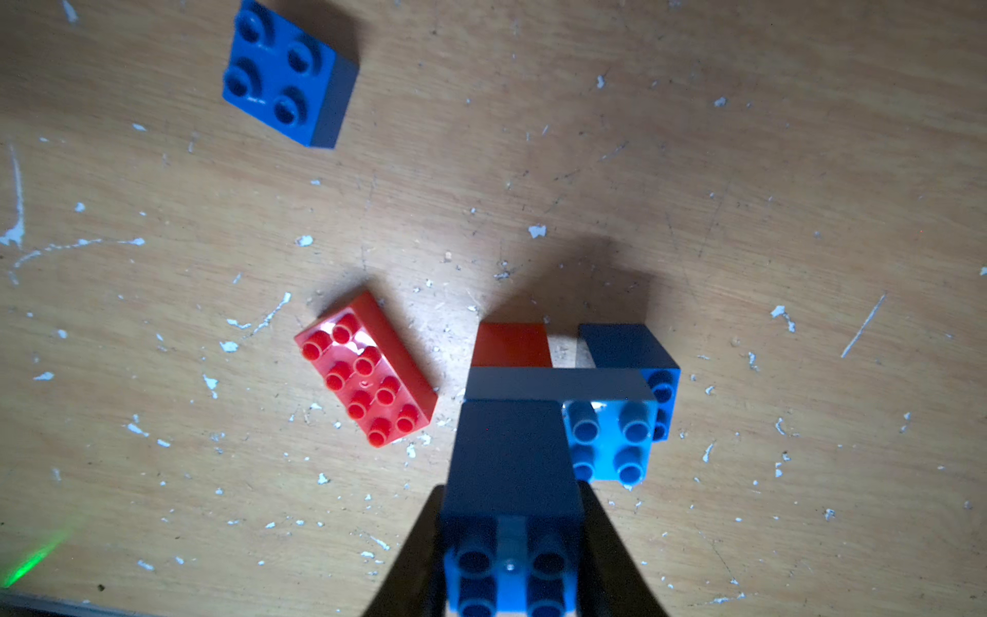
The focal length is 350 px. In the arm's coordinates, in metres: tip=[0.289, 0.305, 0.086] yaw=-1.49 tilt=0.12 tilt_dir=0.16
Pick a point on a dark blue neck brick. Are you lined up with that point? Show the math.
Dark blue neck brick: pixel (510, 464)
Where the gripper would land: (501, 503)
Offset right in the image: about 0.002 m
Offset up in the image: about 0.019 m
Image right, in the arm's axes = (cos(yaw), sin(yaw)) = (cos(-1.49), sin(-1.49)) = (0.081, -0.997)
Image up, in the arm's axes = (-sin(yaw), cos(yaw)) = (0.997, 0.081)
Move = offset right * image right + offset up * image up = 0.002 * (0.081, -0.997) + 0.019 * (0.997, 0.081) = (0.019, 0.000) m
Goal = tip + move = (0.289, 0.305) + (0.019, 0.000) = (0.308, 0.305) m
Distance to move = sqrt(0.019^2 + 0.000^2) = 0.019 m
Lined up (within 0.02 m)? 0.019 < 0.02, so yes
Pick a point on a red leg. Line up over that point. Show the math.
Red leg: pixel (512, 345)
Where the gripper would land: (501, 503)
Offset right in the image: about 0.003 m
Offset up in the image: about 0.017 m
Image right, in the arm's axes = (cos(yaw), sin(yaw)) = (cos(-1.49), sin(-1.49)) = (0.081, -0.997)
Image up, in the arm's axes = (-sin(yaw), cos(yaw)) = (0.997, 0.081)
Move = offset right * image right + offset up * image up = 0.003 * (0.081, -0.997) + 0.017 * (0.997, 0.081) = (0.017, -0.002) m
Goal = tip + move = (0.289, 0.305) + (0.017, -0.002) = (0.306, 0.303) m
Distance to move = sqrt(0.017^2 + (-0.002)^2) = 0.017 m
Already lined up (within 0.02 m)? 0.017 < 0.02, so yes
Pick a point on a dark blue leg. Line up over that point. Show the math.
Dark blue leg: pixel (623, 348)
Where the gripper would land: (501, 503)
Offset right in the image: about 0.049 m
Offset up in the image: about 0.016 m
Image right, in the arm's axes = (cos(yaw), sin(yaw)) = (cos(-1.49), sin(-1.49)) = (0.081, -0.997)
Image up, in the arm's axes = (-sin(yaw), cos(yaw)) = (0.997, 0.081)
Move = offset right * image right + offset up * image up = 0.049 * (0.081, -0.997) + 0.016 * (0.997, 0.081) = (0.020, -0.048) m
Goal = tip + move = (0.289, 0.305) + (0.020, -0.048) = (0.309, 0.257) m
Distance to move = sqrt(0.020^2 + (-0.048)^2) = 0.052 m
Already lined up (within 0.02 m)? 0.052 >= 0.02, so no
